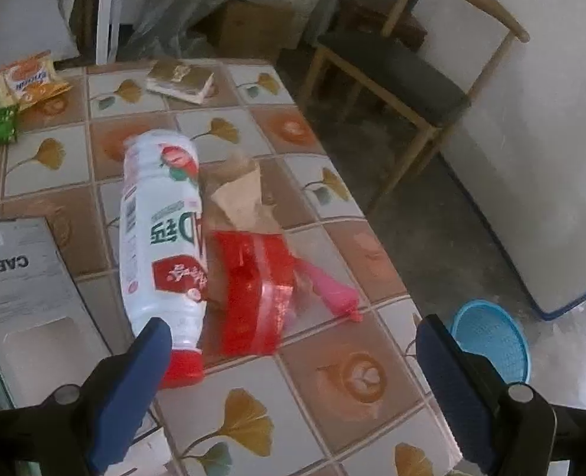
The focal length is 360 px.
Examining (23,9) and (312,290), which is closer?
(312,290)

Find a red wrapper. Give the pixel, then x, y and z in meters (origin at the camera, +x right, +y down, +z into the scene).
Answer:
(255, 295), at (-0.026, 0.040, 0.252)

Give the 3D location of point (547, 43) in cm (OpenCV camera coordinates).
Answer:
(90.6, -68.4, 91.5)

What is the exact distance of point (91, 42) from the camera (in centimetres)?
119.5

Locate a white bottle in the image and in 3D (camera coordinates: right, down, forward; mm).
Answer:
(160, 236), at (-85, -1, 223)

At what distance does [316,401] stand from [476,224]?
1.242 meters

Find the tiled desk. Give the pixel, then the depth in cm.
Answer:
(293, 443), 22.4 cm

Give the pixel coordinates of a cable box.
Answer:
(22,289)

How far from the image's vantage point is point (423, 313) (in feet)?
3.075

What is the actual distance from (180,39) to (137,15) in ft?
1.350

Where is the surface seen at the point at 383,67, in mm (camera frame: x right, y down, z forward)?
(231, -433, 834)

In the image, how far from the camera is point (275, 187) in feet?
1.205

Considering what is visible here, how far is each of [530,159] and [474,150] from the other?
9.96 inches

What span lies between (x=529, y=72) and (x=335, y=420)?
133.7 cm

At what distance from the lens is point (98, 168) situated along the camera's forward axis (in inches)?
12.21

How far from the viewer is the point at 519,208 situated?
1.140 m

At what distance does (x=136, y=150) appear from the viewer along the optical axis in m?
0.261

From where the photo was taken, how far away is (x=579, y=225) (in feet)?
3.077

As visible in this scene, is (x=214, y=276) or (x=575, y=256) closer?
(x=214, y=276)

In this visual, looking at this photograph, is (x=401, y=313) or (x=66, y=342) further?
(x=401, y=313)

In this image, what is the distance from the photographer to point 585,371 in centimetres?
101.4
